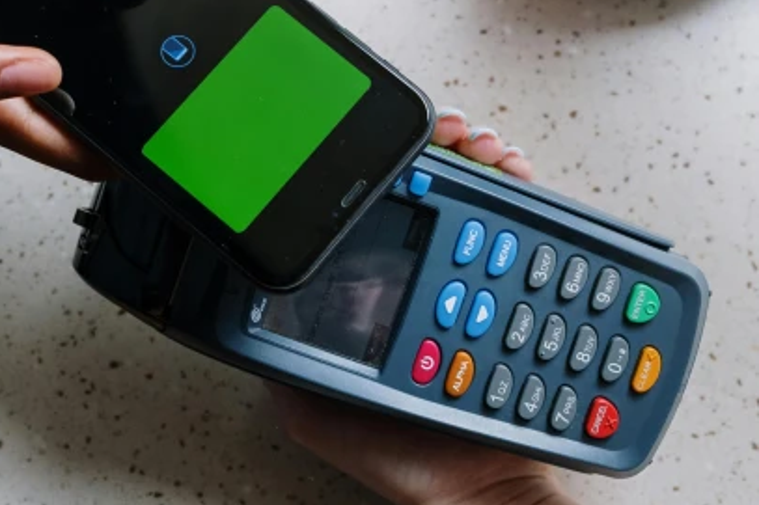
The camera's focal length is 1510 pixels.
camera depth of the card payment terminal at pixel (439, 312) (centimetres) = 43.6
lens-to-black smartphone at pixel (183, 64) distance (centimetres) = 40.9
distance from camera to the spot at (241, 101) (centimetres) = 41.0
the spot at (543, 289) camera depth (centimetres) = 44.5
